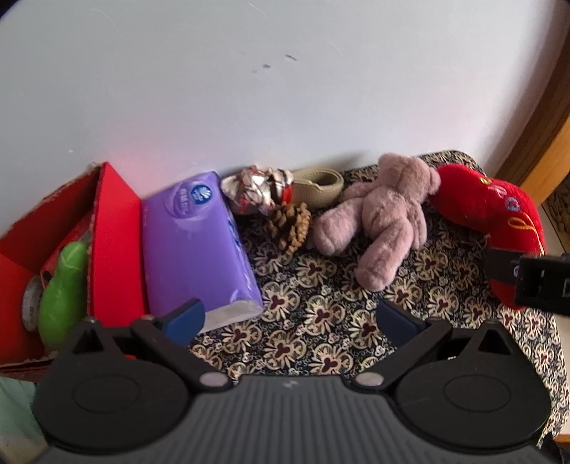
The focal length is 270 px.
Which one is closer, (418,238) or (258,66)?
(258,66)

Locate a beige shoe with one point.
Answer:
[319, 184]

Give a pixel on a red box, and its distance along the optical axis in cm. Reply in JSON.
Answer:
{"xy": [116, 246], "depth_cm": 19.6}

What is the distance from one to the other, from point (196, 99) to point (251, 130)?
0.065 metres

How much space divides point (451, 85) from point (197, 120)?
0.926 ft

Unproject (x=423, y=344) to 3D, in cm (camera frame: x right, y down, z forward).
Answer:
(4.2, 3.4, 7.3)

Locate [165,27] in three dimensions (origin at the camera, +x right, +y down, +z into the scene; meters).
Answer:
(-0.093, -0.155, 0.130)

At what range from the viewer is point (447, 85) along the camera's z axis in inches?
9.03

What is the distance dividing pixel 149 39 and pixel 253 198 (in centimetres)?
18.1

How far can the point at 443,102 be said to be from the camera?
25.4cm

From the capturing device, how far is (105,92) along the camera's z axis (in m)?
0.155

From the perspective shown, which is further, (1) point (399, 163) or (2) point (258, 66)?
(1) point (399, 163)

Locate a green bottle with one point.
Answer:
[66,289]

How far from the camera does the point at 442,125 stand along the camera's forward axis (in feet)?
0.954

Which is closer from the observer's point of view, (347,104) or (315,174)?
(347,104)

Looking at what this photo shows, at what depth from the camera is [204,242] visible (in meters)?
0.227

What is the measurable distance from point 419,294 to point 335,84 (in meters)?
0.226

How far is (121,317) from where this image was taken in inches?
6.70

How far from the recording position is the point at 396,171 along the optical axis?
26.2cm

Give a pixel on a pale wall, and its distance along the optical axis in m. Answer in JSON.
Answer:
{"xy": [249, 89], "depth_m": 0.202}

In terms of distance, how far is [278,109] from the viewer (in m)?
0.228
